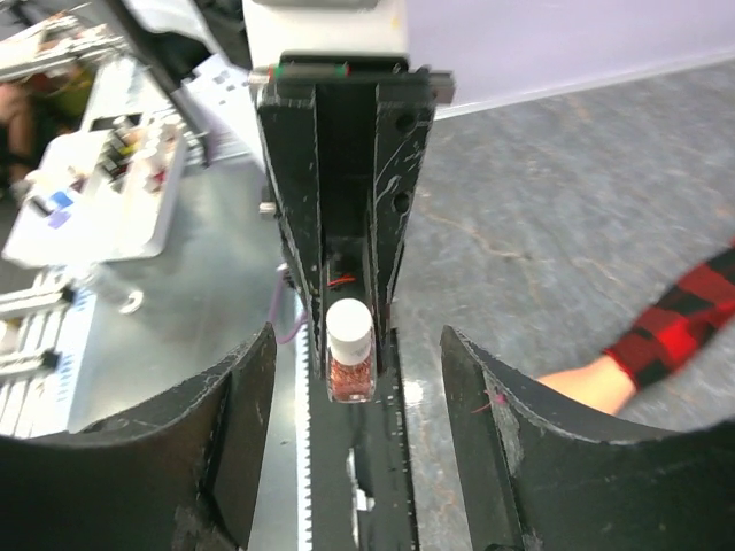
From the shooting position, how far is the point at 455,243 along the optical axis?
63.2 cm

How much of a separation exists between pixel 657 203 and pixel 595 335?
215mm

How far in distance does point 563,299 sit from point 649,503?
22.14 inches

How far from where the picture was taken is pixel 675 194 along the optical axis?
60.0cm

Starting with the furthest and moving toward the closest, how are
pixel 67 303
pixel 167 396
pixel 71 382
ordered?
pixel 67 303 → pixel 71 382 → pixel 167 396

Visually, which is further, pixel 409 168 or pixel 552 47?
pixel 552 47

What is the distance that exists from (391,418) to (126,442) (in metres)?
0.50

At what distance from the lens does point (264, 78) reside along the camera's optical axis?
0.17 m

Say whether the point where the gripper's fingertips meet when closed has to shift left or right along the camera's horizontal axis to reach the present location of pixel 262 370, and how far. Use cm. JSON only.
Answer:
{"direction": "left", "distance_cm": 2.7}

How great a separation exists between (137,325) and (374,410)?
0.39 metres

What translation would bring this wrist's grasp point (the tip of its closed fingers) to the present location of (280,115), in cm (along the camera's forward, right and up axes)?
(1.1, -2.8, 7.8)

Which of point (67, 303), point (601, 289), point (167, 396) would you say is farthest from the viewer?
point (67, 303)

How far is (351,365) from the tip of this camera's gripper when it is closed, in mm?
32

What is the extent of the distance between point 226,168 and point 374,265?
67.0 centimetres

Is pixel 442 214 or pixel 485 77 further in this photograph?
pixel 485 77

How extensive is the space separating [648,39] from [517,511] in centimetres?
87.0

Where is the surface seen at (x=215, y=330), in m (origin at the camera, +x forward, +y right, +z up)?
(0.641, -0.215, -0.077)

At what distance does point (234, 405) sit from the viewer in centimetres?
9.9

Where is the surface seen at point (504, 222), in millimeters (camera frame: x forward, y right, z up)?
(632, 196, 76)

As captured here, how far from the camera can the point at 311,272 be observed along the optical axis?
19.0 centimetres

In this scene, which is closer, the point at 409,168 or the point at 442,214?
the point at 409,168

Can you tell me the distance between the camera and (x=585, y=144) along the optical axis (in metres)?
0.67

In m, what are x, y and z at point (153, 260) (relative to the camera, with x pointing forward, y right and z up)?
(0.724, -0.343, 0.027)

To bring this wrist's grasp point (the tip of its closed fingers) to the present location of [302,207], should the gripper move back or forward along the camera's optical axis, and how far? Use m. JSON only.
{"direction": "forward", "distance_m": 0.033}

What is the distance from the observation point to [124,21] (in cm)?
42.5

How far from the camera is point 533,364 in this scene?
0.54 meters

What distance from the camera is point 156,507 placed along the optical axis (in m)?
0.06
